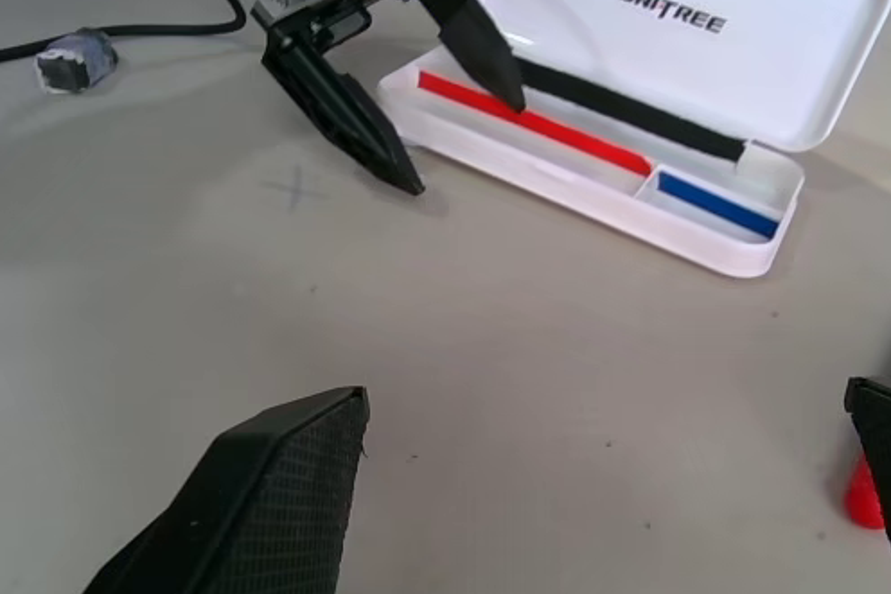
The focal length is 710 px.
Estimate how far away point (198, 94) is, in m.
0.327
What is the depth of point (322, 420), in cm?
8.6
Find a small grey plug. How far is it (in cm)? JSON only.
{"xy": [72, 60], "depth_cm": 30.4}
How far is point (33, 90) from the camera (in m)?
0.311
